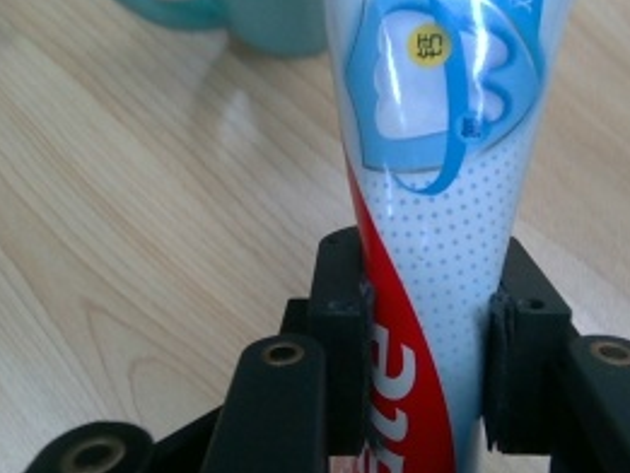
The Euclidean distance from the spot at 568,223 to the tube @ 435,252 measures 5.3 in.
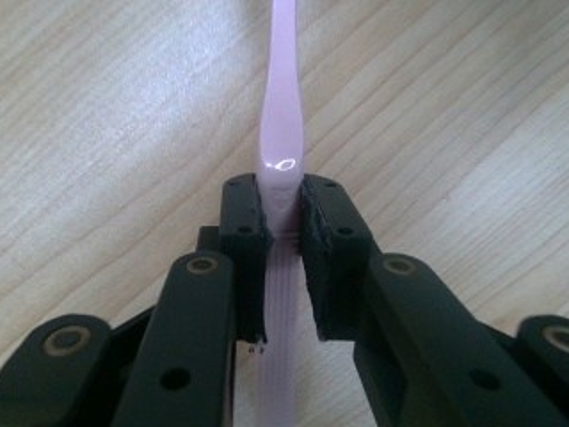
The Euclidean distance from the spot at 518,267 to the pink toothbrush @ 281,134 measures 4.6 in.
